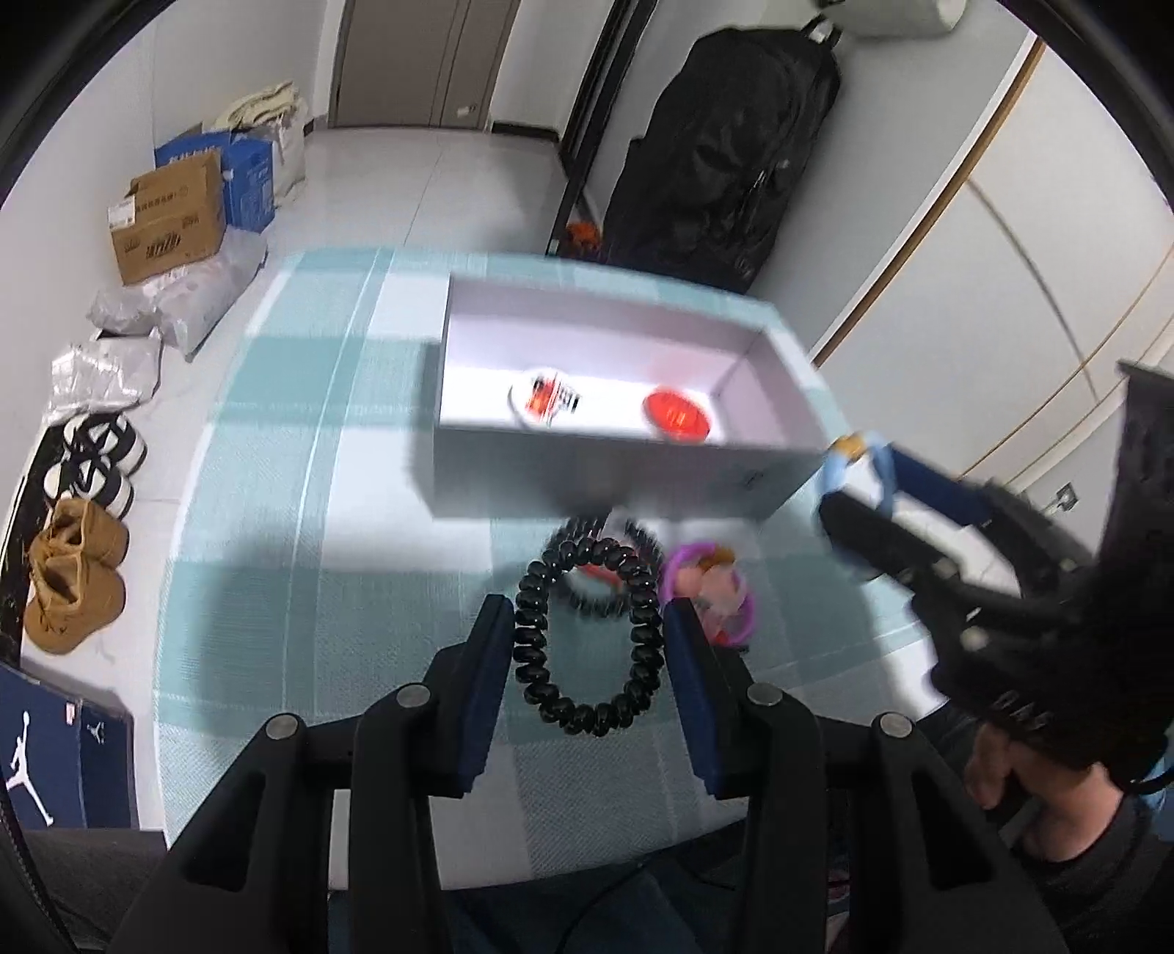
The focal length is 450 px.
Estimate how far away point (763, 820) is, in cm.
4.8
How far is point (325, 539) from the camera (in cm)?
16.6
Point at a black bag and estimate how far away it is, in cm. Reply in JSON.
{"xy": [706, 183], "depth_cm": 40.2}
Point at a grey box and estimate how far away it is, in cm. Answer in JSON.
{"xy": [495, 465], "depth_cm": 16.7}
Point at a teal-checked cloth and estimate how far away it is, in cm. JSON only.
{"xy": [315, 591], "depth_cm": 15.4}
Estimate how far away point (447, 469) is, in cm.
16.5
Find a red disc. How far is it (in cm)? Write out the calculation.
Position in the image: (679, 415)
Edge pixels: (646, 398), (707, 434)
Span in pixels = sqrt((707 - 646)^2 + (434 - 398)^2) = 71 px
Physical span ≈ 4.1 cm
Depth = focal length * physical span / span in pixels = 450 * 4.1 / 71 = 26.0 cm
